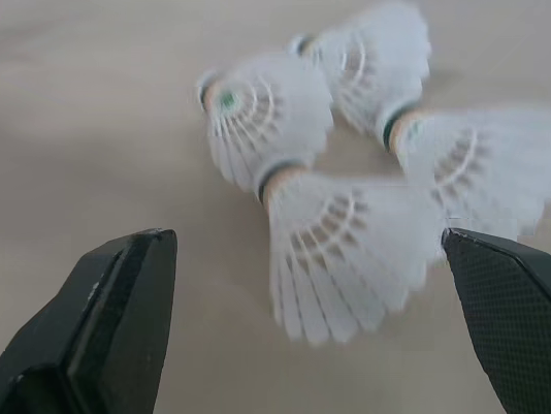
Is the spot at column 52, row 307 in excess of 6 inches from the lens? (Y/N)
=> N
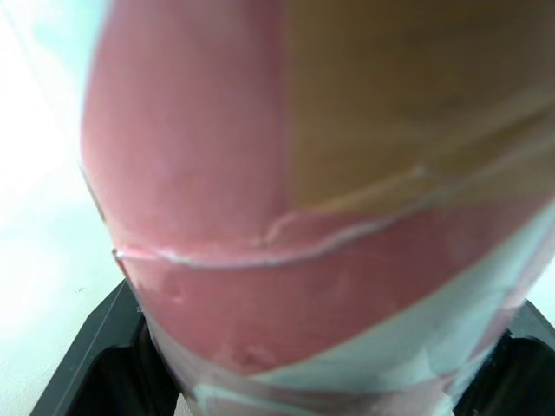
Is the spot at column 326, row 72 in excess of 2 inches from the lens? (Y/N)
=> N
